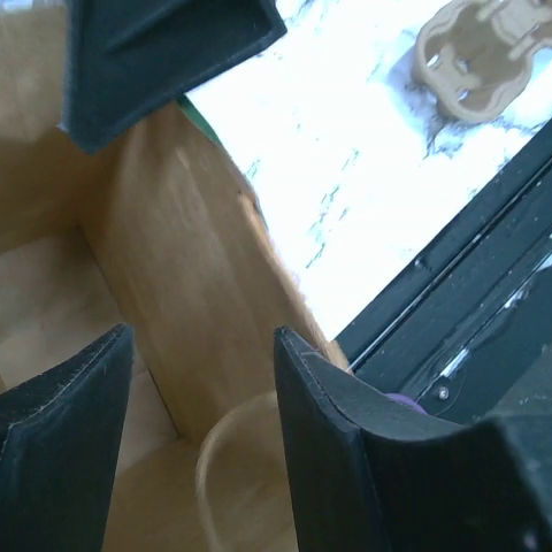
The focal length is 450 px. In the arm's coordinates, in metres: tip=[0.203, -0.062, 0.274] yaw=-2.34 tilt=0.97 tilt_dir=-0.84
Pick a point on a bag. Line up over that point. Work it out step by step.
Bag: at (9, 240)
Spot straight below the gripper: (185, 328)
Offset right in the image ≈ -0.140 m
Offset up in the image ≈ 0.069 m
Image right, in the arm's axes = (cos(yaw), sin(yaw)) = (cos(-2.34), sin(-2.34)) = (-0.696, -0.718)
Image up, in the arm's axes = (-sin(yaw), cos(yaw)) = (0.718, -0.696)
Move = offset right × image right + offset up × image up = -0.140 × (-0.696, -0.718) + 0.069 × (0.718, -0.696) = (0.147, 0.052) m
Target = tip + move = (0.203, -0.062) + (0.147, 0.052) = (0.350, -0.010) m
Distance to move = √(0.147² + 0.052²) = 0.156 m
Lined up before the move (within 0.02 m)? 0.156 ≥ 0.02, so no
